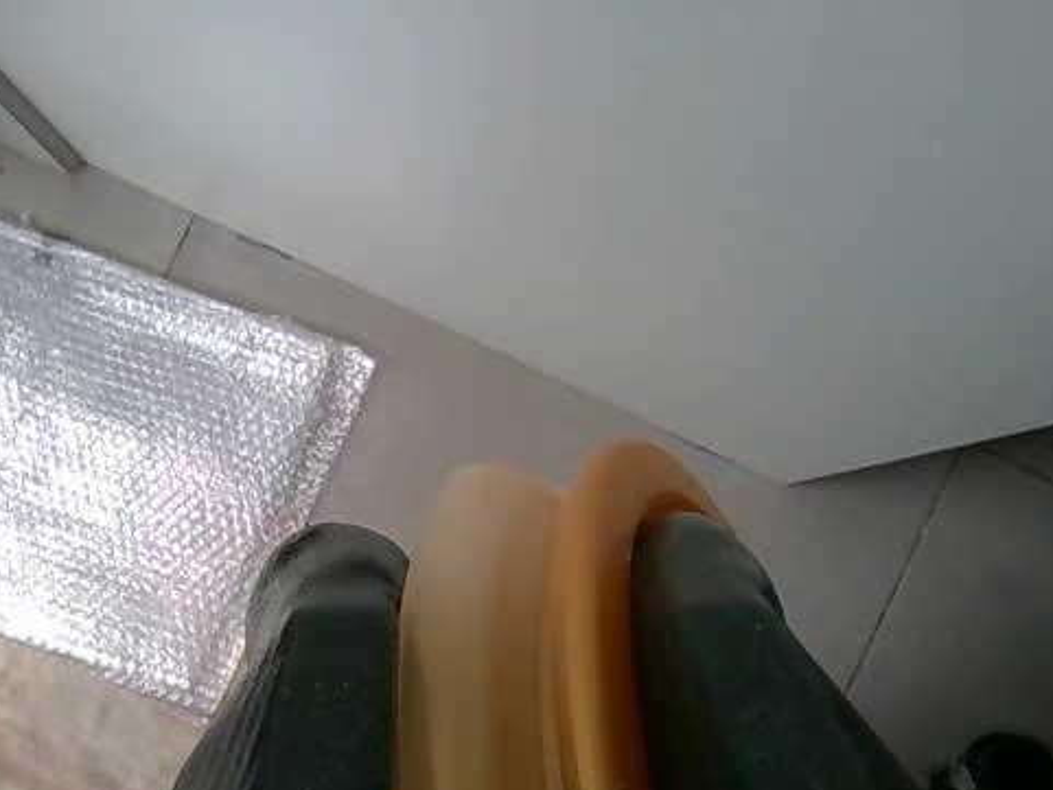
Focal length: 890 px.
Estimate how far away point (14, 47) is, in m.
0.481
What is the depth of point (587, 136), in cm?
31.6
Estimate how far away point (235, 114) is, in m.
0.438
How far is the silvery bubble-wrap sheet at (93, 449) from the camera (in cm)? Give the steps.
Actual size ~ 28.1 cm
Edge pixels: (20, 639), (158, 281)
Size in the image = sqrt((158 - 20)**2 + (639 - 281)**2) = 384 px
Depth = focal length * actual size / size in the image = 890 * 28.1 / 384 = 65.1 cm
